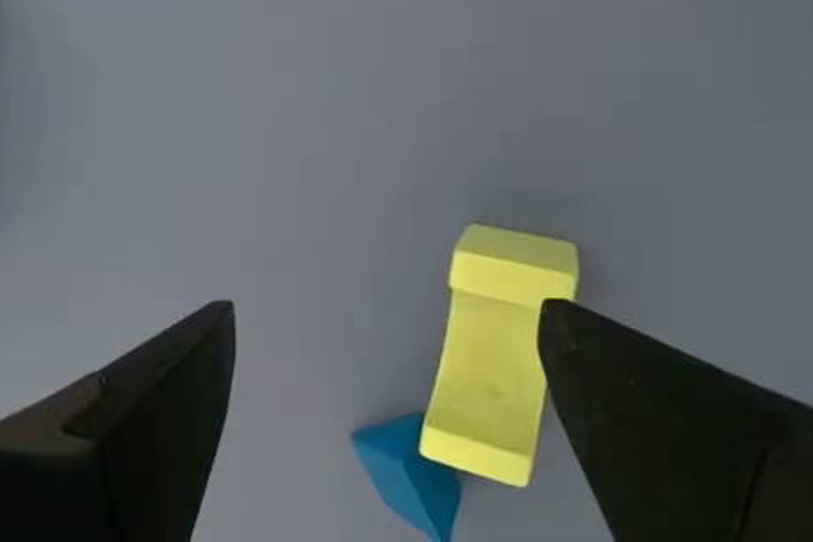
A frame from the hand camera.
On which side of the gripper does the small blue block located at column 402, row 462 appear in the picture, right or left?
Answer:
right
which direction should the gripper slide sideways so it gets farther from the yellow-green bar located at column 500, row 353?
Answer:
left
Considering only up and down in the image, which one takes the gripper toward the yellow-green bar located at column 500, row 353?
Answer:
down
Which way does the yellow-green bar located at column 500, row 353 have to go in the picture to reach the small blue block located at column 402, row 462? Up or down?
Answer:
down
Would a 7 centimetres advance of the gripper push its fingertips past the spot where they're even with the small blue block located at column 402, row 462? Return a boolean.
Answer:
True
